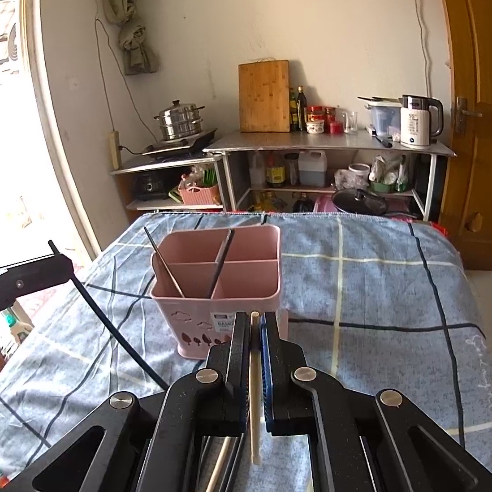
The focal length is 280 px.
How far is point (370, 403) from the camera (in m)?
0.066
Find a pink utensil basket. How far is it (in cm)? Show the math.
Location: (200, 321)
Edges: (153, 298), (281, 287)
Apparent size = √((281 − 153)² + (298 − 287)²) = 128 px
True size ≈ 15.1 cm
Depth = focal length × true size ÷ apparent size = 280 × 15.1 ÷ 128 = 33.0 cm
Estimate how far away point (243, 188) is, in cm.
157.3
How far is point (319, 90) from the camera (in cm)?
135.2
